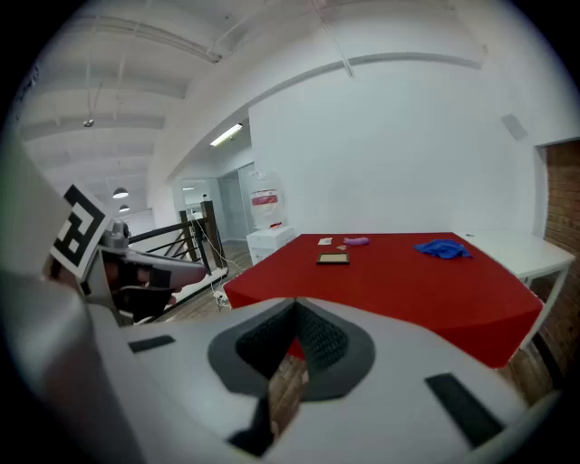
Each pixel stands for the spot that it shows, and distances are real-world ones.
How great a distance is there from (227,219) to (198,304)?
3.502 metres

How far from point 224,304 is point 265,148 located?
184.6 cm

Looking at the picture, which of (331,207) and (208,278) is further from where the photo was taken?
(208,278)

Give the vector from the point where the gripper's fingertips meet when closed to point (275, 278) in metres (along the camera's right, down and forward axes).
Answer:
(-0.069, 0.150, 0.455)

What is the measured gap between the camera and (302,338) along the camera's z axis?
0.089 metres

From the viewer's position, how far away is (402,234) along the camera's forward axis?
0.795 m

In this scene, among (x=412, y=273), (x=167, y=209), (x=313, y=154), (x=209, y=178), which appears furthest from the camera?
(x=209, y=178)

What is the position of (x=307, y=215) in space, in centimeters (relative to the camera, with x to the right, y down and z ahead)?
(12.4, -13.3, 114.7)

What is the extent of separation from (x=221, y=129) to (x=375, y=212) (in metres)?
2.085

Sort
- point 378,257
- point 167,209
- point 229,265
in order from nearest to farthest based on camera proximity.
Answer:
point 378,257
point 229,265
point 167,209

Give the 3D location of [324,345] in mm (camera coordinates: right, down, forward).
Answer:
(19, 67, 65)

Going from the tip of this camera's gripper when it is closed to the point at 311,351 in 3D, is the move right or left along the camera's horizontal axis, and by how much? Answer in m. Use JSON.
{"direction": "right", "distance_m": 0.020}

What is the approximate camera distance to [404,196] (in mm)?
756

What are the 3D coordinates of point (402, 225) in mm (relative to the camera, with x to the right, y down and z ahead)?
(764, -40, 804)

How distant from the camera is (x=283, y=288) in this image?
48.7 cm

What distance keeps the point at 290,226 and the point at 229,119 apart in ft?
4.991

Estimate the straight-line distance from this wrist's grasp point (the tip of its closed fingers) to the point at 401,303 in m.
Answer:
0.404

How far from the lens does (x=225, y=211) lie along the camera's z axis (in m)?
4.612

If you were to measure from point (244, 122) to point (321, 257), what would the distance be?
398.0 centimetres

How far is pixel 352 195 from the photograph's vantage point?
93.3cm

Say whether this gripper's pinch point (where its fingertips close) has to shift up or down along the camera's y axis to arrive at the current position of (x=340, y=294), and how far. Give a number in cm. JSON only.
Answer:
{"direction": "down", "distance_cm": 15.3}

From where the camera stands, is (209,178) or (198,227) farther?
(209,178)

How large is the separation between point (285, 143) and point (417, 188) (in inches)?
42.56

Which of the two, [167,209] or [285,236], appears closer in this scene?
[285,236]

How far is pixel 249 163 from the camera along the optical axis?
3414 millimetres

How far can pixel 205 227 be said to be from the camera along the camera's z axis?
2085mm

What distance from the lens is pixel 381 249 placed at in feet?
2.162
